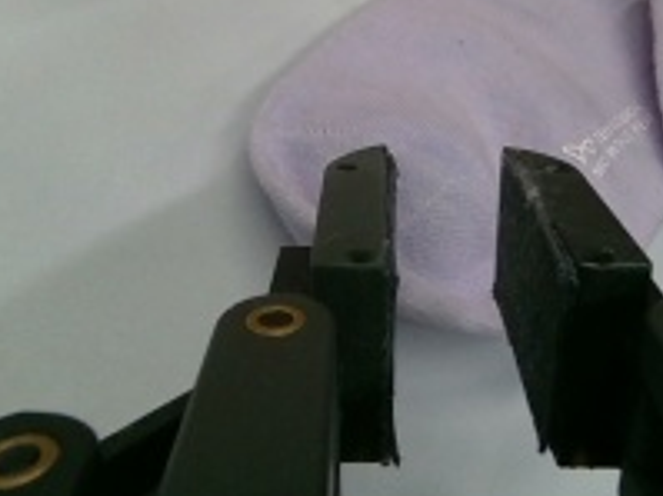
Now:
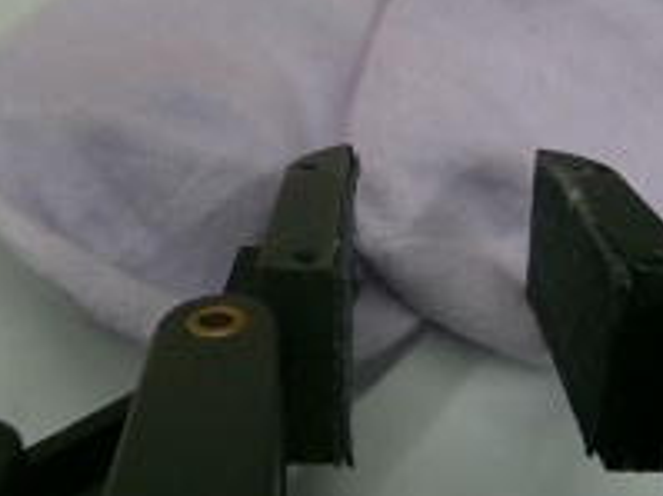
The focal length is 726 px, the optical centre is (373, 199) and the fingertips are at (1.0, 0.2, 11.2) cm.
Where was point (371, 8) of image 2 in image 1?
[539, 85]
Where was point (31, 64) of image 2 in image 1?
[307, 100]
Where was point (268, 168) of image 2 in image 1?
[485, 199]
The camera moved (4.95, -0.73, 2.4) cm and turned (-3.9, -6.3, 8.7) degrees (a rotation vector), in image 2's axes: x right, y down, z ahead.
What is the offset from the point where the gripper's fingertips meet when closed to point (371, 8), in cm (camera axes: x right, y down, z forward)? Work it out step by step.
Match in image 1: (539, 85)
Lens distortion: small
Without the rotation = (539, 85) rotated by (3.9, 6.3, -8.7) degrees = (604, -2)
Disparity in x = 604 - 371 = 233 px
Pixels from centre = 604 - 373 = 231 px
Depth = (focal length * move right - pixels from centre * move ahead) / disparity = (726 * 4.95 - 231 * 2.4) / 233 = (3593.7 - 554.4) / 233 = 3039.3 / 233 = 13.0 cm
Right of the camera = (x - centre x) * depth / focal length = (371 - 373) * 13.0 / 726 = 0.0 cm
Down from the camera = (y - centre y) * depth / focal length = (8 - 199) * 13.0 / 726 = -3.4 cm
From the fingertips = (right, down, depth) - fingertips = (0.0, -3.4, 13.0) - (1.0, 0.2, 11.2) = (-1.0, -3.6, 1.8) cm
Between the fingers? no
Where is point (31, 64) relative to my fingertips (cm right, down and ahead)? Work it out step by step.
Match in image 1: (307, 100)
Lens distortion: small
Without the rotation = (307, 100) rotated by (3.9, 6.3, -8.7) degrees = (368, 55)
Disparity in x = 368 - 31 = 337 px
Pixels from centre = 368 - 373 = -5 px
Depth = (focal length * move right - pixels from centre * move ahead) / disparity = (726 * 4.95 - (-5) * 2.4) / 337 = (3593.7 - (-12)) / 337 = 3605.7 / 337 = 10.7 cm
Right of the camera = (x - centre x) * depth / focal length = (31 - 373) * 10.7 / 726 = -5.0 cm
Down from the camera = (y - centre y) * depth / focal length = (64 - 199) * 10.7 / 726 = -2.0 cm
From the fingertips = (right, down, depth) - fingertips = (-5.0, -2.0, 10.7) - (1.0, 0.2, 11.2) = (-6.0, -2.2, -0.5) cm
Between the fingers? no
